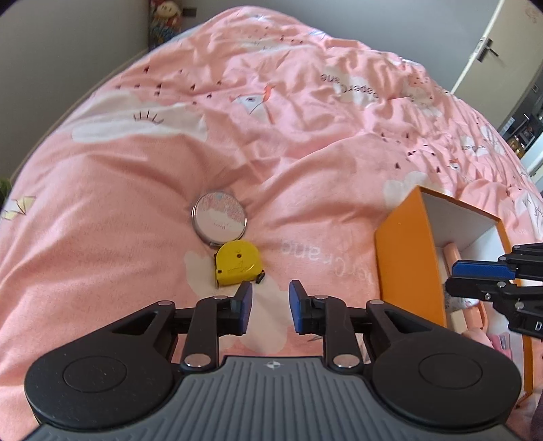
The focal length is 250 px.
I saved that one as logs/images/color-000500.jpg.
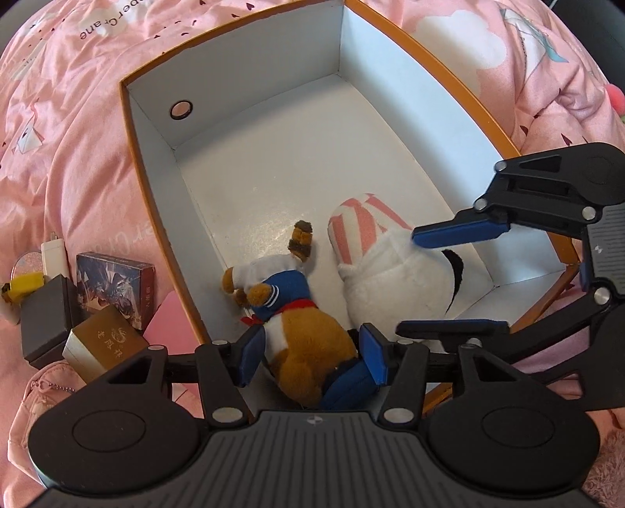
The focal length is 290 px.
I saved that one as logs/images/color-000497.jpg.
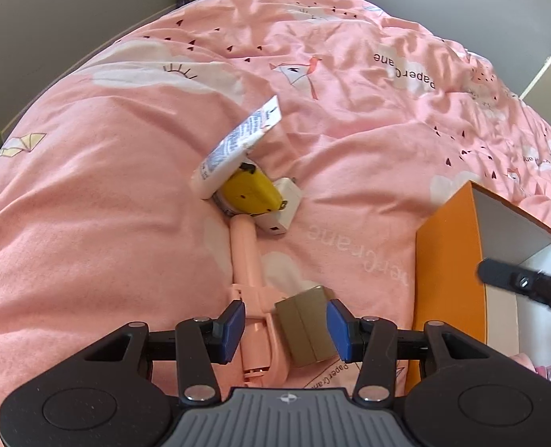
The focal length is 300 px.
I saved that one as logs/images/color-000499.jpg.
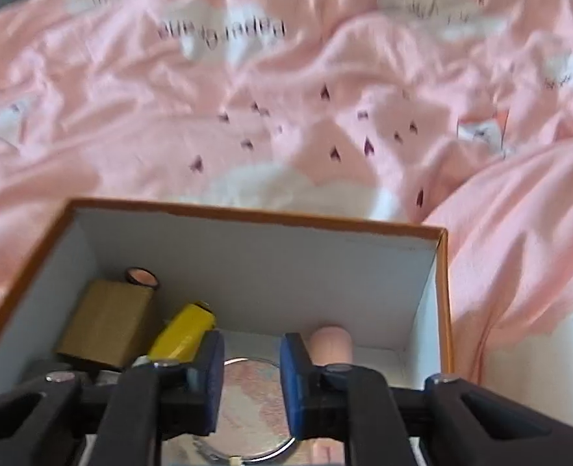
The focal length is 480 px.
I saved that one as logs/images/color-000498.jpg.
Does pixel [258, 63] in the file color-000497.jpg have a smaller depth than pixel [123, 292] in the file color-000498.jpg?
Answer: yes
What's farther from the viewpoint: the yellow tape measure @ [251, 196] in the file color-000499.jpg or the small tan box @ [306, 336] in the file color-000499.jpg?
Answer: the yellow tape measure
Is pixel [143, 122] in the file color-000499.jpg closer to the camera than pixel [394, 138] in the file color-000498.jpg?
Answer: yes
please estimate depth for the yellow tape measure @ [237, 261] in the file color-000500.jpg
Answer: 28.8 cm
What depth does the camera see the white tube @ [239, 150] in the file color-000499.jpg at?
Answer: 24.7 cm
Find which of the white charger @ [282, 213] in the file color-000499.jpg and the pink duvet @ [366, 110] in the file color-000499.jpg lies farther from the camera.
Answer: the pink duvet
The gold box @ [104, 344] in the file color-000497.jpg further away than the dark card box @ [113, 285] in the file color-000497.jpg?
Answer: no
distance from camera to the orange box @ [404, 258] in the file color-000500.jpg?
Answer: 27.8 cm
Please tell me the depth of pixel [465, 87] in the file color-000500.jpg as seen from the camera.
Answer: 143.8 cm
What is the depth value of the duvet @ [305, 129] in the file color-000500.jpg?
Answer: 41.1 cm
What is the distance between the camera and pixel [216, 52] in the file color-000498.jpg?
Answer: 58.1 cm
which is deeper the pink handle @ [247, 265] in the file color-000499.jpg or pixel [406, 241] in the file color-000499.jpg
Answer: pixel [406, 241] in the file color-000499.jpg
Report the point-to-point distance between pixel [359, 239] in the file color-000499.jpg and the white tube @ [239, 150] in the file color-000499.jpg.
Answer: 16.5 cm
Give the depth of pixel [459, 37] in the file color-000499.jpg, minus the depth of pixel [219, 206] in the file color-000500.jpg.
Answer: 109.0 cm
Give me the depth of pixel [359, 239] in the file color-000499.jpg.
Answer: 32.0 cm
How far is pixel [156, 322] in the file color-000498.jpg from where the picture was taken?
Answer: 30.2 cm
